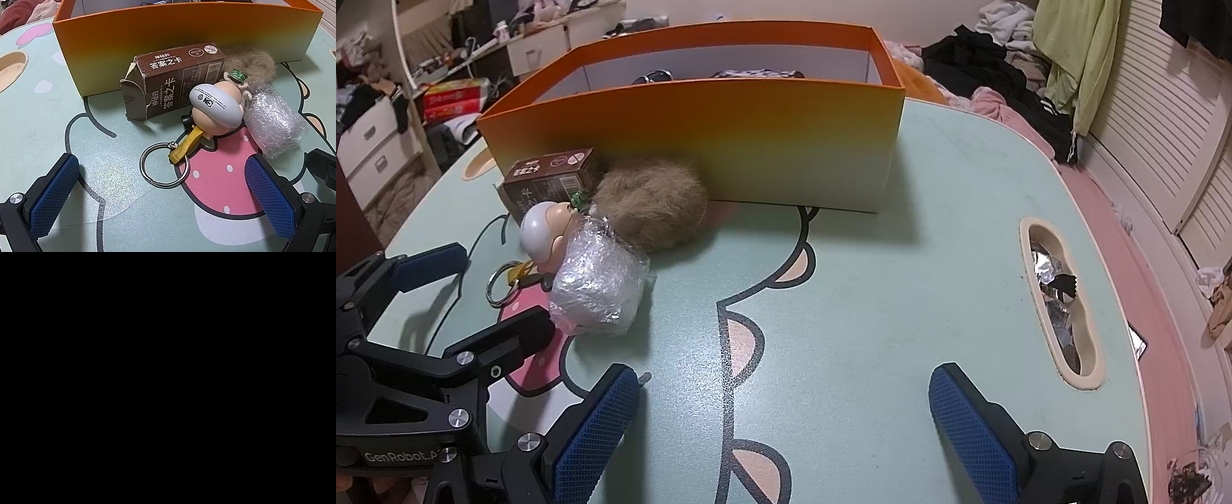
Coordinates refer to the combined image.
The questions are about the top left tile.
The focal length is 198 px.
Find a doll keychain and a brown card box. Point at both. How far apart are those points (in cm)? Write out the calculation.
Doll keychain: at (215, 105), depth ≈ 10.2 cm
Brown card box: at (178, 77), depth ≈ 11.4 cm
Offset across the image ≈ 2.4 cm
Depth offset = 11.4 − 10.2 = 1.2 cm
Distance = √(offset across the image² + depth offset²) = √(2.4² + 1.2²) = 2.7 cm
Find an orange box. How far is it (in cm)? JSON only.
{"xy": [185, 35], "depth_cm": 12.5}
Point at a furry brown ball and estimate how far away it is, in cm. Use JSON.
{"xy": [255, 63], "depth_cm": 13.3}
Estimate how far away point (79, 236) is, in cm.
8.2
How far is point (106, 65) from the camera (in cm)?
13.0
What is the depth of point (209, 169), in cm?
11.1
